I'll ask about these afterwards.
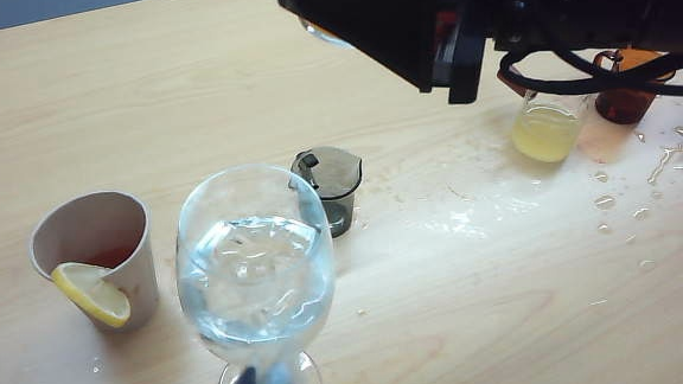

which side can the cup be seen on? left
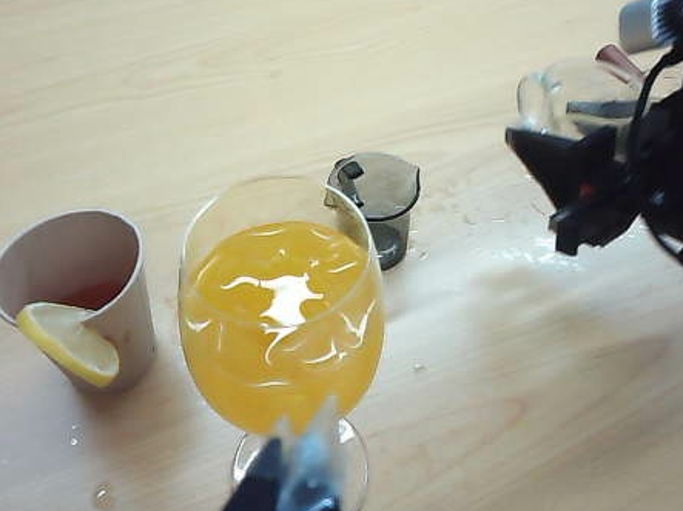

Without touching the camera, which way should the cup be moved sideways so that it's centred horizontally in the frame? right
